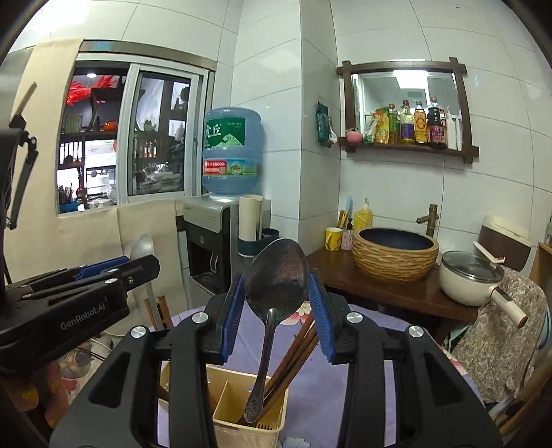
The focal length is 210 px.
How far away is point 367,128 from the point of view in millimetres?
947

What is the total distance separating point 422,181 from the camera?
2.852ft

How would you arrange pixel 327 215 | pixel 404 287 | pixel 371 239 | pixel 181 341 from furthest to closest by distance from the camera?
pixel 327 215
pixel 371 239
pixel 404 287
pixel 181 341

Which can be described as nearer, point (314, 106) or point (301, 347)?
point (301, 347)

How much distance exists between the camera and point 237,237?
850 mm

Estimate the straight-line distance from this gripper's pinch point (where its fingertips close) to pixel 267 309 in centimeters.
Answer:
2.0

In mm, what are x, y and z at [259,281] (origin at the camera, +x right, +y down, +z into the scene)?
(-9, 34, 119)

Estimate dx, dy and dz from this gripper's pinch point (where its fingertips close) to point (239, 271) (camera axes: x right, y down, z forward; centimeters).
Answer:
(-15.8, 17.4, 76.8)

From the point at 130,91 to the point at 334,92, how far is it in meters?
1.061

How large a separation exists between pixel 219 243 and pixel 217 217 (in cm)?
10.9

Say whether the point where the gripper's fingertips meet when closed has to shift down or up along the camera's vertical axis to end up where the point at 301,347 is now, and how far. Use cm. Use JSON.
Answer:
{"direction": "down", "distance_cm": 8.3}

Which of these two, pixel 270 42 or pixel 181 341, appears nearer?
pixel 181 341

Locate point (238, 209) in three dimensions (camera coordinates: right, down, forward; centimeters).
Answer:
(-14.7, -5.1, 83.3)

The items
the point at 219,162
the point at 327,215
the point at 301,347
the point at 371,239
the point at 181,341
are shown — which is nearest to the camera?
the point at 181,341

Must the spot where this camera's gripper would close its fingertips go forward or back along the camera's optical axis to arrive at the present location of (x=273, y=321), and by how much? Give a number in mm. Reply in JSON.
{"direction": "back", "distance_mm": 19}

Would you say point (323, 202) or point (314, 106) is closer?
point (314, 106)

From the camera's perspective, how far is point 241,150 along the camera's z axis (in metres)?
0.844

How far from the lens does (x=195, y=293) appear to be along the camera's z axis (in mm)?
1035

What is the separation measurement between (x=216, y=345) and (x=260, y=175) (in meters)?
0.983

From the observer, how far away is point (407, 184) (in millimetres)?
923

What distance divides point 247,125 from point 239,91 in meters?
0.404

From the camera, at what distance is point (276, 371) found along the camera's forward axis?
0.178 metres

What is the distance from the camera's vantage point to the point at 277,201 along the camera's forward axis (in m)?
0.971

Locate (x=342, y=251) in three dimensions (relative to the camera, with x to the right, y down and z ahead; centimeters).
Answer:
(34.5, 14.8, 105.6)

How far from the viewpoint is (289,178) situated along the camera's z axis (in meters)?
0.909

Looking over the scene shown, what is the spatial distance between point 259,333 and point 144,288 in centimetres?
74.4

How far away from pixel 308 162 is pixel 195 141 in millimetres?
608
